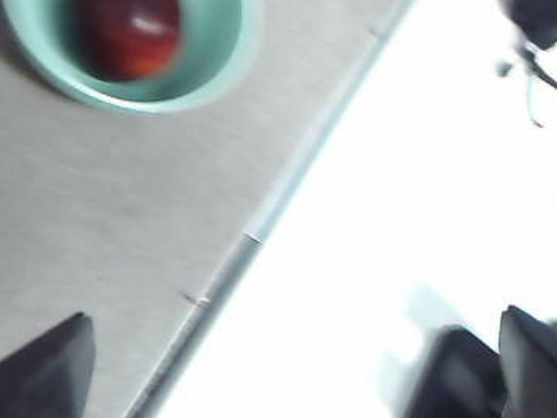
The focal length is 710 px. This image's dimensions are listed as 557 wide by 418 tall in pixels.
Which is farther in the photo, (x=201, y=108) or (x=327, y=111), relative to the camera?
(x=327, y=111)

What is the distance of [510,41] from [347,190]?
0.196 meters

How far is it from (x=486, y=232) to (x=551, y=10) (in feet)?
0.547

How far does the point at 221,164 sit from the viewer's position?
40.9 centimetres

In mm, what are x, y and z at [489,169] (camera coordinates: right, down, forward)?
(148, -28, 497)

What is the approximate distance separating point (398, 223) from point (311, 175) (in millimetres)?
66

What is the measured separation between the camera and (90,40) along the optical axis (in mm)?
359

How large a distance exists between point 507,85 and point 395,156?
4.82 inches

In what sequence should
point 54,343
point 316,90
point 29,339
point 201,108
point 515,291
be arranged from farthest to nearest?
point 515,291
point 316,90
point 201,108
point 29,339
point 54,343

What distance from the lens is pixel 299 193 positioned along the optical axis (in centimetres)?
42.9

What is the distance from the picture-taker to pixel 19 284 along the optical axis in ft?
1.147

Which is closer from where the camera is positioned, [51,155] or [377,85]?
[51,155]

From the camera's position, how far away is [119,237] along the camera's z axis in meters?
0.376

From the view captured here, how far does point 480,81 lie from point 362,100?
0.345ft

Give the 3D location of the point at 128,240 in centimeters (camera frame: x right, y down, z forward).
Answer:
(-7.8, 1.6, 37.7)

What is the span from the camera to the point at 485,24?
1.717ft

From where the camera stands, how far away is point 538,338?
107 millimetres

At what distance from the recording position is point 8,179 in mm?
357

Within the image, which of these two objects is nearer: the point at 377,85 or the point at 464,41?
the point at 377,85

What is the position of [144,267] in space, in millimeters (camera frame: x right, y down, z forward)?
(-70, 30, 378)

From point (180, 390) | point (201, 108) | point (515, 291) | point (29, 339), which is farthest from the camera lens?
point (515, 291)

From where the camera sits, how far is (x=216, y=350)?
0.387 metres

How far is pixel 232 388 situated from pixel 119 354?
63mm
